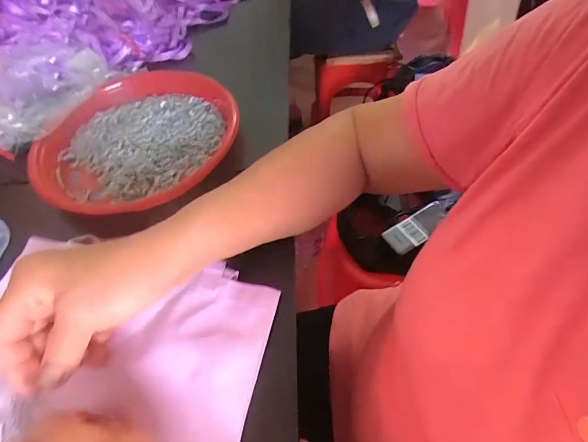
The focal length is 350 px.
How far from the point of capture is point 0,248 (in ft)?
1.17

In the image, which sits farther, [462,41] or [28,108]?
[462,41]

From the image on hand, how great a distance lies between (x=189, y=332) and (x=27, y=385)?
104mm

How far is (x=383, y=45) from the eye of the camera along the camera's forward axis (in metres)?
1.07

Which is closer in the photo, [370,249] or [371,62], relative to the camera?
[370,249]

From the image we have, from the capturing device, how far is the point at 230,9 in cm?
60.1

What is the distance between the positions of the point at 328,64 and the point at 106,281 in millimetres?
949

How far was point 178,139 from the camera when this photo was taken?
1.365 ft

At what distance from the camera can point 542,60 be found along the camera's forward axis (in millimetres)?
201

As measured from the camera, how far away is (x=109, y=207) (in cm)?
35.7

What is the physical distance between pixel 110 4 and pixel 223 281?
490 millimetres

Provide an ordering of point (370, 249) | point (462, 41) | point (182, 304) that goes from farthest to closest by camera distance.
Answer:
point (462, 41), point (370, 249), point (182, 304)

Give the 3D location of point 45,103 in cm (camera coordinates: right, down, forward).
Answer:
(-29.3, -13.8, 41.4)

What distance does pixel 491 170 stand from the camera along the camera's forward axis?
0.737 ft

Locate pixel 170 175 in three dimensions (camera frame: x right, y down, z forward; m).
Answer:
(-0.139, -0.051, 0.395)

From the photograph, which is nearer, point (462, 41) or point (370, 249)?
point (370, 249)

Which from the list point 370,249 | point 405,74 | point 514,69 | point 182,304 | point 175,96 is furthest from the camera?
point 405,74

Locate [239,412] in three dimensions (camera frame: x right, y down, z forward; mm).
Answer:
(-39, 137, 252)

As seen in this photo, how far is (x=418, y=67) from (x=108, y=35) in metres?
0.72

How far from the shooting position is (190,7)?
611 mm

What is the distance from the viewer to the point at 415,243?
59.4 centimetres

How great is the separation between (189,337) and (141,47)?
1.458 feet
